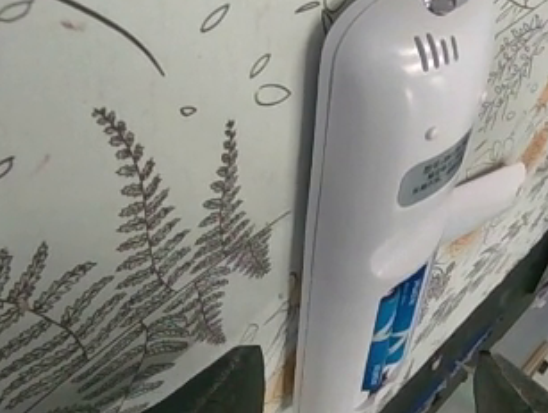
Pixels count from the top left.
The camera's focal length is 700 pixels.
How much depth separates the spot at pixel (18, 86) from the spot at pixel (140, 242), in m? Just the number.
0.032
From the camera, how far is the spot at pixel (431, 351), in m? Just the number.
0.345
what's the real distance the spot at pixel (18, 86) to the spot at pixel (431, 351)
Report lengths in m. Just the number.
0.292
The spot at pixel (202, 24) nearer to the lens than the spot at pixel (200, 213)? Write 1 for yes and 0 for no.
1
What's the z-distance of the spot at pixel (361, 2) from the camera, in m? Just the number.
0.127
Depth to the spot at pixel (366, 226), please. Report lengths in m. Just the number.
0.149
